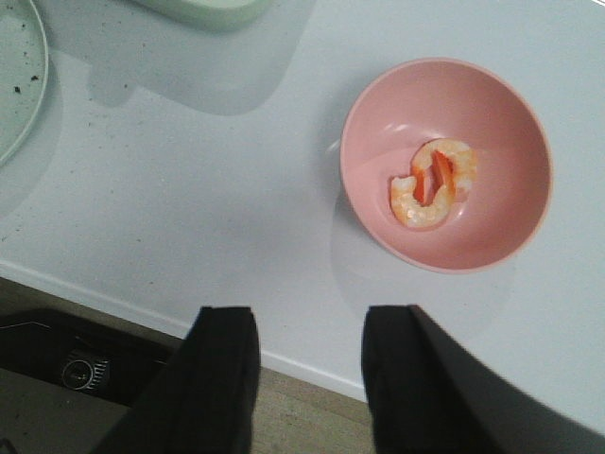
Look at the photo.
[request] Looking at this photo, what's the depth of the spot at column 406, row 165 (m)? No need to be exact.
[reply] around 0.33 m
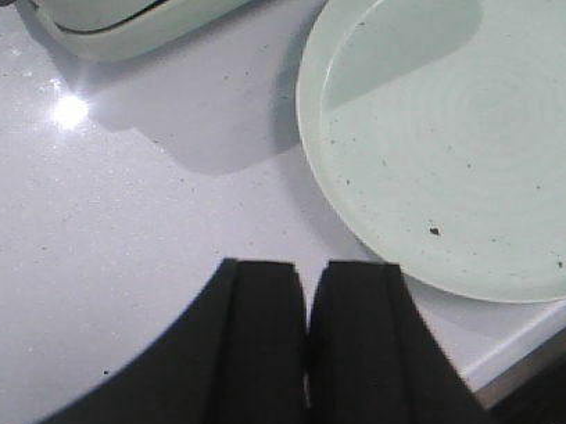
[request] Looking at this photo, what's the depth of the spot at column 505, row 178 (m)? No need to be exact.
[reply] around 0.30 m
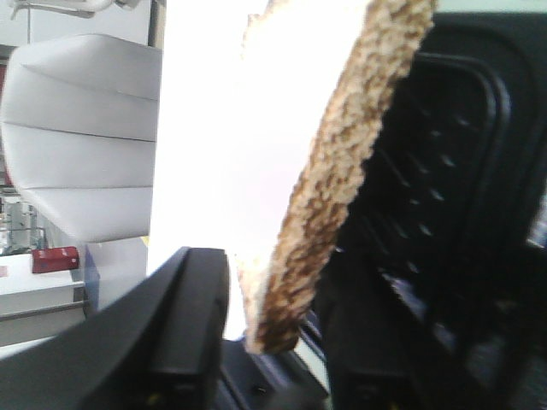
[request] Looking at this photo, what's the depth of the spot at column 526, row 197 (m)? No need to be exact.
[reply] around 0.11 m
